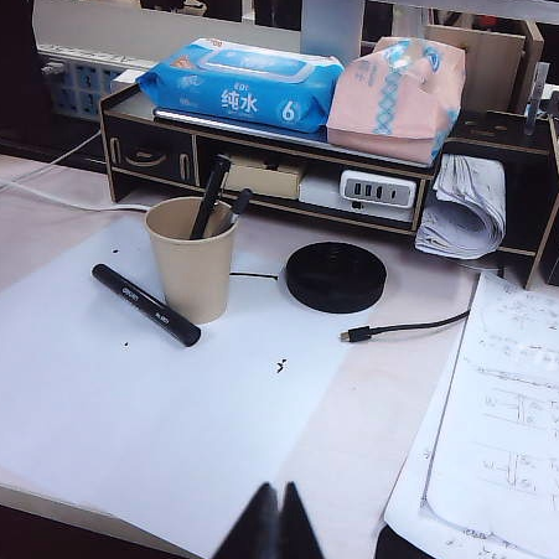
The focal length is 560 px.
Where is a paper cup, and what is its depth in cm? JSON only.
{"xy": [192, 265], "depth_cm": 45.6}
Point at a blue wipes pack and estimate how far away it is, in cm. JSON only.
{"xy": [224, 79], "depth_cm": 56.3}
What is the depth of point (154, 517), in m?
0.347
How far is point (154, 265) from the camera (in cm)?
56.3
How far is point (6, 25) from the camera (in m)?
0.619
